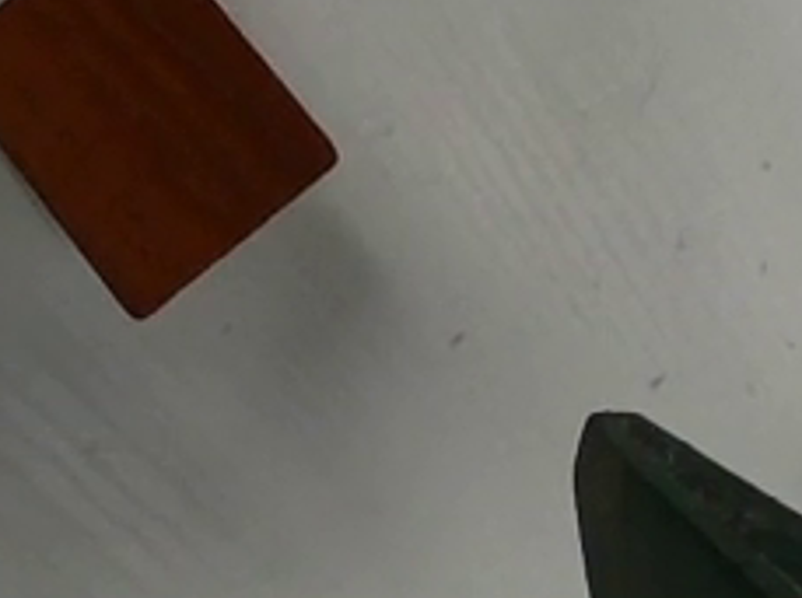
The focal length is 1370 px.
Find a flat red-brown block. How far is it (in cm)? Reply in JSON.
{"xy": [138, 103], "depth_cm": 15.3}
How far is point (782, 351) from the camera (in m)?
0.23
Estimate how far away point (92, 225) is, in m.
0.15
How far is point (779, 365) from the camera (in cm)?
22.9
